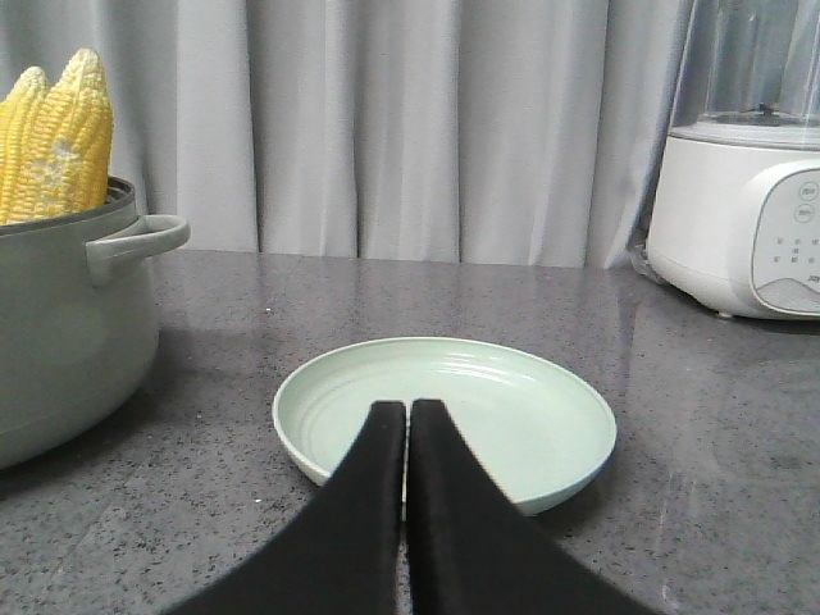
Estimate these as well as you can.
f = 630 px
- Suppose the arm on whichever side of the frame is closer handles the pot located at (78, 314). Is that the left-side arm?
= yes
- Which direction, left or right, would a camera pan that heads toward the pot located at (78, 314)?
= left
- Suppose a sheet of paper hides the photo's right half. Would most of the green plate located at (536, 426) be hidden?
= yes
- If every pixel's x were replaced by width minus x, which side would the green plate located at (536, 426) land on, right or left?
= left
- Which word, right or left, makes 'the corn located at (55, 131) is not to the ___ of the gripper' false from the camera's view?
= left
